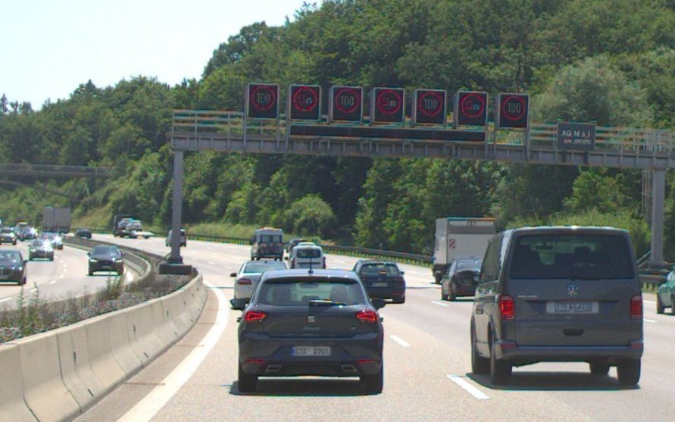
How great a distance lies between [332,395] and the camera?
93.6 feet

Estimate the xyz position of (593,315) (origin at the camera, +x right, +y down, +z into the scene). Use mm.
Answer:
(2998, 1212, 30294)

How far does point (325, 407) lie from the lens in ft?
86.9

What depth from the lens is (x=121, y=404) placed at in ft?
86.5

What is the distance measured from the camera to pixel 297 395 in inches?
1119

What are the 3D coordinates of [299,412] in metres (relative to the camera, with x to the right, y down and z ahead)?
(-0.37, 1.95, 25.34)

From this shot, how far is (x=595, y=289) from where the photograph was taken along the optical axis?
30.3 meters

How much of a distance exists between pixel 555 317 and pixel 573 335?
0.30 metres

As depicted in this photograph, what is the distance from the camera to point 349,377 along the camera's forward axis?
28954 mm

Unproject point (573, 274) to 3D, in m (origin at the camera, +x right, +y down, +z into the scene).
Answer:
(2.76, 0.74, 30.37)

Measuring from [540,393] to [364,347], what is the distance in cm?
236

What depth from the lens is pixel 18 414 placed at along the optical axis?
65.7ft

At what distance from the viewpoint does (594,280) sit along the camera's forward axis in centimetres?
3031

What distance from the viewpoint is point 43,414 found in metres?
21.5
